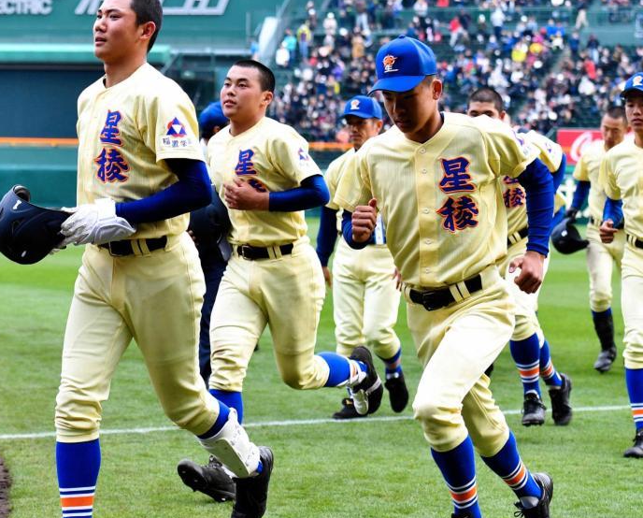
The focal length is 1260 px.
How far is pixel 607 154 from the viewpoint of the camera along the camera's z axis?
8.44 meters

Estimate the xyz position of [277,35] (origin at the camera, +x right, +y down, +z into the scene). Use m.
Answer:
(-1.54, -7.77, 43.88)

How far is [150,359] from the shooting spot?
5069 mm

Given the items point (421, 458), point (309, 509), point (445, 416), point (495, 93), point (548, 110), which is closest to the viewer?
point (445, 416)

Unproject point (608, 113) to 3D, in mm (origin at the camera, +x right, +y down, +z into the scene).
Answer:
(2478, -1254, 10987)

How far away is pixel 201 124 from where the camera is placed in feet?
30.9

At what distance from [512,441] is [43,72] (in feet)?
148

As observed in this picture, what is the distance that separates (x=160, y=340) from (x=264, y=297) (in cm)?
180

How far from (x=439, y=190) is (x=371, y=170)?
334 mm

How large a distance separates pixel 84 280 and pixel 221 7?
147 ft

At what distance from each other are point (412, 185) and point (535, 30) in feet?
117

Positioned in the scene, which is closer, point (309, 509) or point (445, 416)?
point (445, 416)

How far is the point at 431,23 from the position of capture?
41061 millimetres

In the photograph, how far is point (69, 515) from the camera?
484 centimetres

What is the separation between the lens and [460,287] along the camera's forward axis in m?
5.17

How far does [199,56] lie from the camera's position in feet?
147

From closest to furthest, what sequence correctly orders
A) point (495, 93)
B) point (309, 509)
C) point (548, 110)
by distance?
point (309, 509) < point (495, 93) < point (548, 110)

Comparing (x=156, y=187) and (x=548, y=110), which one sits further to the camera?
(x=548, y=110)

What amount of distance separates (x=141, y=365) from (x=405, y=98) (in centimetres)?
647

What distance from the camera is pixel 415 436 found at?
795 cm

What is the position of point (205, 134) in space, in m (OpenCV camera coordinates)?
(-0.88, -0.95, 9.58)

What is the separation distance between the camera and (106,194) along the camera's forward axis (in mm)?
4992

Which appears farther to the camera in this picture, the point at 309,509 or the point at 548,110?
the point at 548,110
